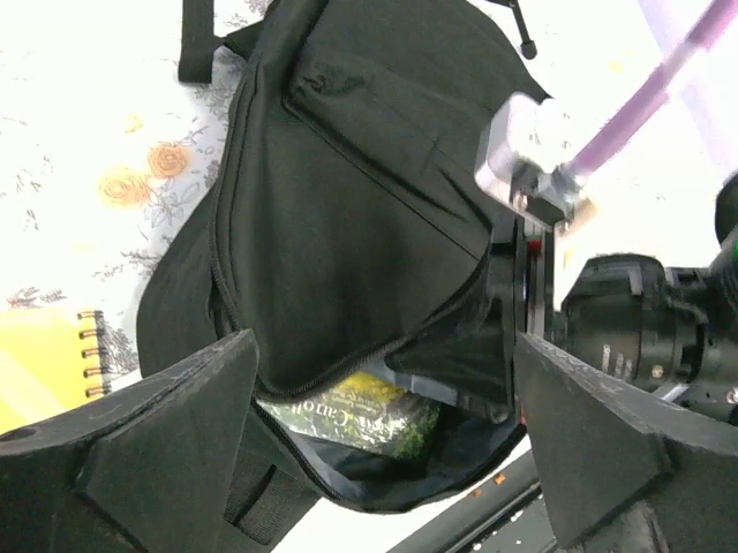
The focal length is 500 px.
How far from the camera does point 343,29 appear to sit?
34.1 centimetres

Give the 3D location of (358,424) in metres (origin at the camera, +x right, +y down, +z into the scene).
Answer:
(-0.008, 0.108, 0.362)

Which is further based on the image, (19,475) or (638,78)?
(638,78)

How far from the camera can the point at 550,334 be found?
0.653ft

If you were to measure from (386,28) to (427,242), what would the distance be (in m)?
0.165

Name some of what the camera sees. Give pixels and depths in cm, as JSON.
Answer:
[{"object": "green book", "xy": [359, 417], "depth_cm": 36.5}, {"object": "yellow spiral notebook", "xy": [13, 369], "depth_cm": 31.3}]

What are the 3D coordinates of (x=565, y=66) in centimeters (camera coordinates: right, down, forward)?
(24.2, -25.9, 59.9)

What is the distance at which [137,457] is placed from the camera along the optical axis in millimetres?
82

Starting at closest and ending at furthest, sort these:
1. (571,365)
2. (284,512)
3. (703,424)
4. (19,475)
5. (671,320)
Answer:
(19,475) < (703,424) < (571,365) < (671,320) < (284,512)

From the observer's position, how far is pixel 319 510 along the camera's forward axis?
1.217 ft

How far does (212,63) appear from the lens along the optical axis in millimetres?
418

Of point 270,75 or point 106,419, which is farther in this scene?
point 270,75

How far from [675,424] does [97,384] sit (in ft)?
1.111

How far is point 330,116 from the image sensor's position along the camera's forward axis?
0.312 m

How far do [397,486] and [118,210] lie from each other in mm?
275

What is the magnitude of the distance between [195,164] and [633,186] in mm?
507

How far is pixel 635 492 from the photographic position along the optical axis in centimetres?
7.3

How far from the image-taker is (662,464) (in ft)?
0.216
